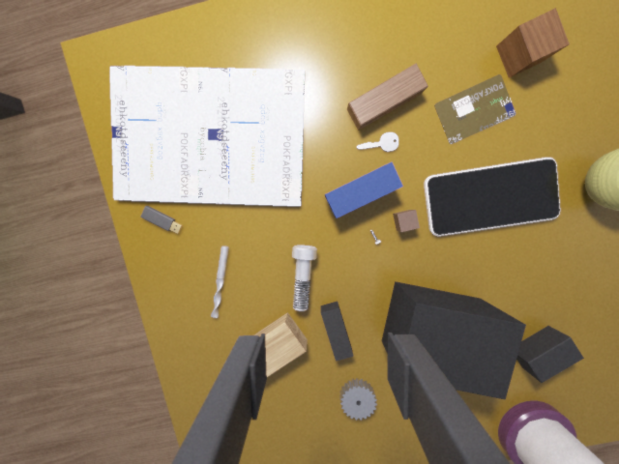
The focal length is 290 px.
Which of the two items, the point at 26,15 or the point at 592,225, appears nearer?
the point at 592,225

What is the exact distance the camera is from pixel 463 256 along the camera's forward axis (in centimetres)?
37.5

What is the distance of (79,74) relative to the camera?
0.37 m

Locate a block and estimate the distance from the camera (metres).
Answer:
(364,189), 0.334 metres

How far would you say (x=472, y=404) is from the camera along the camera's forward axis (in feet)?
1.29

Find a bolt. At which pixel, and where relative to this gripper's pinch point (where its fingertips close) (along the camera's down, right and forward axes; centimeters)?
(303,275), offset (0.2, -1.5, 24.0)

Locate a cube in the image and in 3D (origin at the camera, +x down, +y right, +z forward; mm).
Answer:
(406, 220), at (-13, 118, 351)

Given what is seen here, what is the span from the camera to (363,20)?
353mm

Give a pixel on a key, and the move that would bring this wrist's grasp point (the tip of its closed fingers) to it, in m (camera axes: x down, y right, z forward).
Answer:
(383,143), offset (-0.161, 0.085, 0.243)

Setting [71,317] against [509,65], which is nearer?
[509,65]

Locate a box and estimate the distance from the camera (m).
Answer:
(458,336), 0.298 m

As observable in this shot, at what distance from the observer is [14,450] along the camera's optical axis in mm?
1232

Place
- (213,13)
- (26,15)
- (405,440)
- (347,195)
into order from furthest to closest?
(26,15) > (405,440) > (213,13) > (347,195)

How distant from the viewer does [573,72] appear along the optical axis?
35.0 cm

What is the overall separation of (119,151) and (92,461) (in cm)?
152.7

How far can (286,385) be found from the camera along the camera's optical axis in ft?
1.31

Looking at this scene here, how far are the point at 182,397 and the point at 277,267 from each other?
231 millimetres

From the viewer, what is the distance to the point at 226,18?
35.8 centimetres

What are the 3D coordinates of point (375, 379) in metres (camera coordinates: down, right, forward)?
(0.200, 0.090, 0.395)

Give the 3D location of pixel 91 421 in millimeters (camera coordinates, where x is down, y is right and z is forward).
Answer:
(790, -906, 1207)

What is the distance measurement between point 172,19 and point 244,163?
0.651 ft

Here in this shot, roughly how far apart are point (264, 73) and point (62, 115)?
117.2 cm
